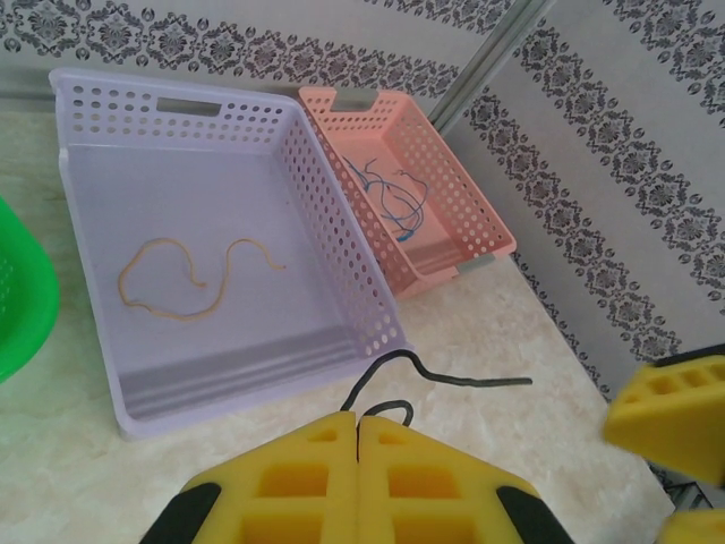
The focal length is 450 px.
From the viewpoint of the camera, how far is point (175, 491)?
1.112 feet

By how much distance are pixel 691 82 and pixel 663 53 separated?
0.06 meters

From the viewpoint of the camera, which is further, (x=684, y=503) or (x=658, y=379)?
(x=684, y=503)

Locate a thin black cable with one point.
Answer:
[453, 380]

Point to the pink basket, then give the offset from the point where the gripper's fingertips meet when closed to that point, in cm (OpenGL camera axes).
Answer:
(453, 187), offset (14.3, 16.3, -55.7)

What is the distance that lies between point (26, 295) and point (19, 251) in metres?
0.03

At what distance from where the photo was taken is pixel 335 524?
5.6 centimetres

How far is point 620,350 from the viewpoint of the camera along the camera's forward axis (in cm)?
69.7

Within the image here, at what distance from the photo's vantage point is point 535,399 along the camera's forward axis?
581 mm

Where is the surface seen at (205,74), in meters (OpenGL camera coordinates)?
(-0.189, 0.255, -0.561)

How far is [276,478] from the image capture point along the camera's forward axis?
73 millimetres

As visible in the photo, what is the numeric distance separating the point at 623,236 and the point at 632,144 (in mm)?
133

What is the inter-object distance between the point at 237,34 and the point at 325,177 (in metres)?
0.21

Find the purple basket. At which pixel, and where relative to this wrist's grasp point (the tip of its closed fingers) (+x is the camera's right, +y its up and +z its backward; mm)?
[341,243], offset (-15, 70, -396)

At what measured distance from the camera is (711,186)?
57.5 cm

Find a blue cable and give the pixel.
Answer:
[391,198]

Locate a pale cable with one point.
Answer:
(192,266)

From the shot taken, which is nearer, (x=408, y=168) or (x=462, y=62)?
(x=408, y=168)

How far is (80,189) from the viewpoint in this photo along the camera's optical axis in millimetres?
426

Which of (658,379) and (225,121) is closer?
(658,379)

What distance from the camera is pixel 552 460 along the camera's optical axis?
21.26 inches

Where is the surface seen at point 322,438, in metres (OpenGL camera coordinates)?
(-0.006, -0.030, -0.082)
